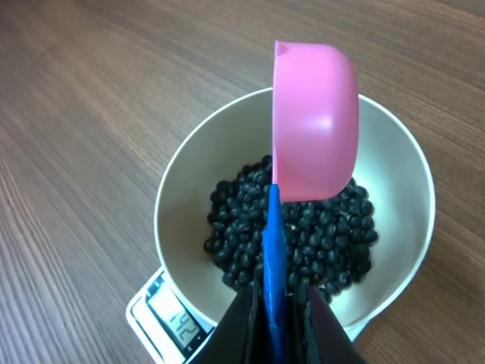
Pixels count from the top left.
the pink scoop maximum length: 7 centimetres
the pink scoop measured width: 3 centimetres
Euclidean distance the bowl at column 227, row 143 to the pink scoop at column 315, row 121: 14 centimetres
